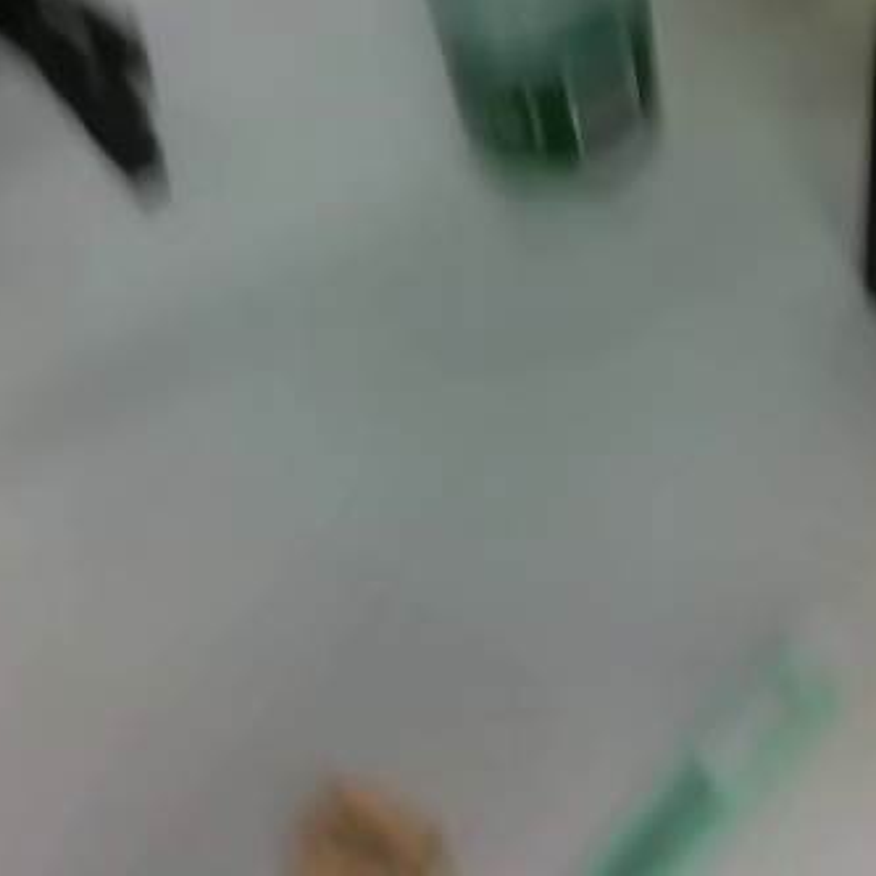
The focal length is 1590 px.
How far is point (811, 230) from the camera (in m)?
0.485
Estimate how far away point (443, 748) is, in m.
0.396
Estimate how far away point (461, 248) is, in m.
0.502
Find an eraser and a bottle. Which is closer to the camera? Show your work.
Eraser: at (366, 832), depth ≈ 38.6 cm
Bottle: at (537, 9), depth ≈ 44.7 cm
Compare the depths: 38.6 < 44.7
Closer to the camera: eraser
